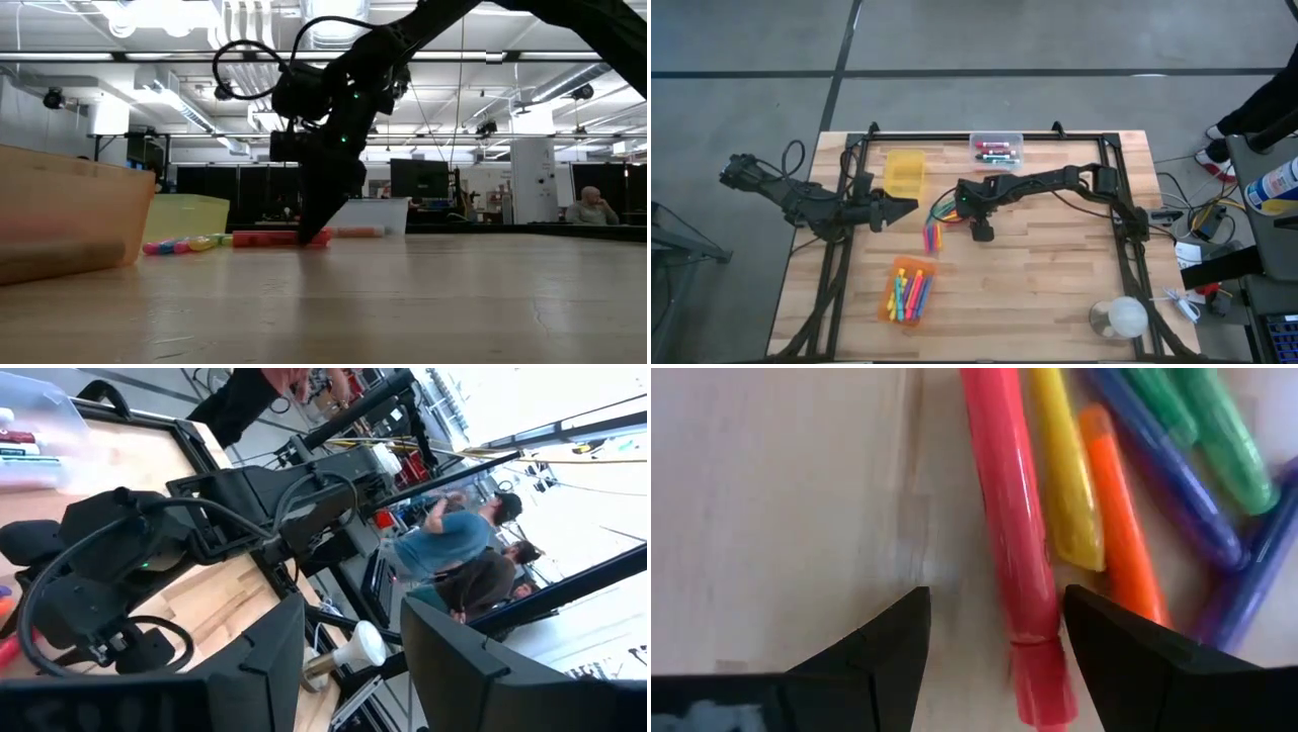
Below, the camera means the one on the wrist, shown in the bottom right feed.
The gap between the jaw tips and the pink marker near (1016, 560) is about 2.0 cm.
